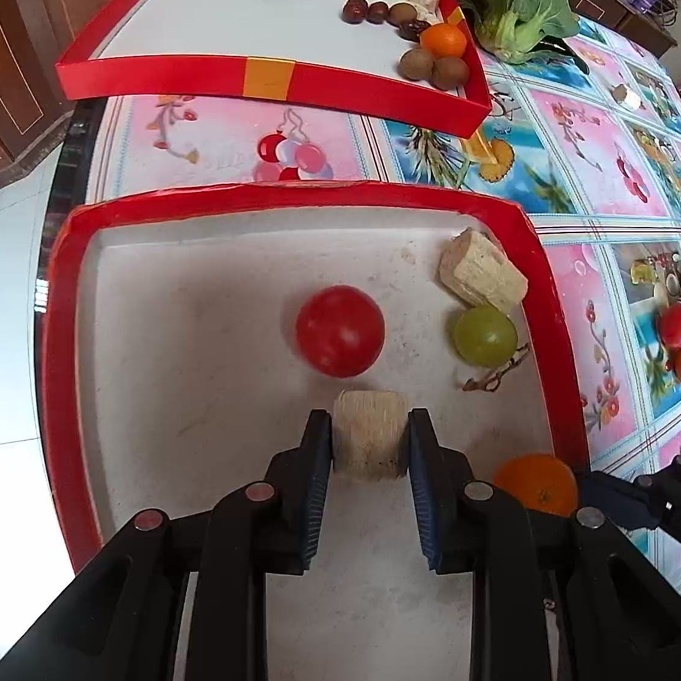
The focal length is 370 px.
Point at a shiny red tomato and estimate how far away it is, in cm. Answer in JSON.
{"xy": [340, 329], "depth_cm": 12.3}
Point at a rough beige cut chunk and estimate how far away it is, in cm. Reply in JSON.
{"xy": [478, 272], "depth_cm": 15.0}
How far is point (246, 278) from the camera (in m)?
0.15
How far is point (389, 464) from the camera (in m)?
0.11
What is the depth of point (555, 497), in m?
0.11
